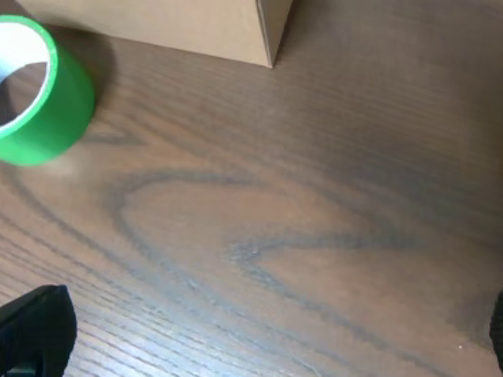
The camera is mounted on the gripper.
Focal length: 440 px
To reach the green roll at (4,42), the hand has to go left.
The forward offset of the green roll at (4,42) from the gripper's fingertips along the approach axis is 234 mm.
